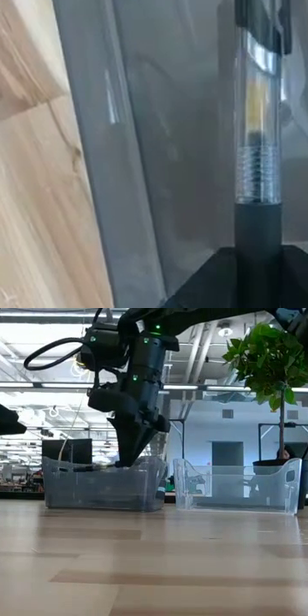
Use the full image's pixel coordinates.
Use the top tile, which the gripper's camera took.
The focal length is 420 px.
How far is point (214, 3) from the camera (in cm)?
16.9
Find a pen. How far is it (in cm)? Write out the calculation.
Pixel: (254, 123)
Endpoints: (235, 184), (280, 184)
Span in the image = 280 - 235 = 45 px
Physical span ≈ 1.1 cm
Depth = focal length · physical span / span in the image = 420 · 1.1 / 45 = 10.3 cm
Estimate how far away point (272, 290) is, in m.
0.100
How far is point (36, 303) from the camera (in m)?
0.182
